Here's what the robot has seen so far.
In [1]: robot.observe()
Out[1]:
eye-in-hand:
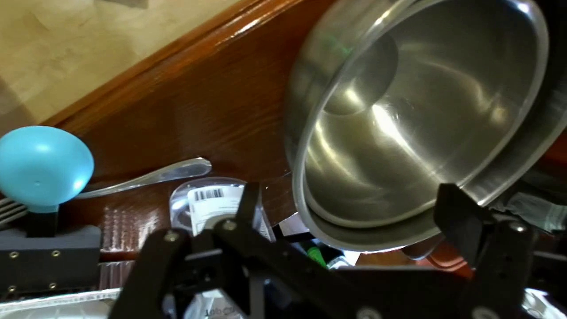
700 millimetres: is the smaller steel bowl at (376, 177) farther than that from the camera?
Nope.
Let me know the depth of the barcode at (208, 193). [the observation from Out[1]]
~338 millimetres.
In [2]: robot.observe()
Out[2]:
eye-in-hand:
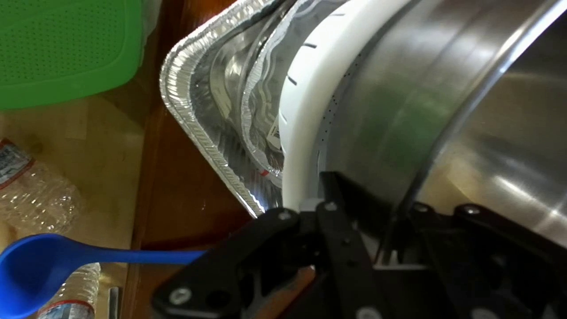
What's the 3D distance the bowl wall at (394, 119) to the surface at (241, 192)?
~205 millimetres.
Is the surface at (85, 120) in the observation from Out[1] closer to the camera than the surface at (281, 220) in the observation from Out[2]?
Nope.
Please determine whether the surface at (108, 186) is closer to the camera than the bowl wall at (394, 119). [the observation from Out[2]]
Nope.
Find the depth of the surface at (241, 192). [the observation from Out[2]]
~306 millimetres.
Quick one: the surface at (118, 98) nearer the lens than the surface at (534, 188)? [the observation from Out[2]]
Nope.
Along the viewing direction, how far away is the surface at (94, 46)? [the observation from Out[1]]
~388 millimetres.
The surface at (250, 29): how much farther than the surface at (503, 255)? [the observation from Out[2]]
~161 millimetres.
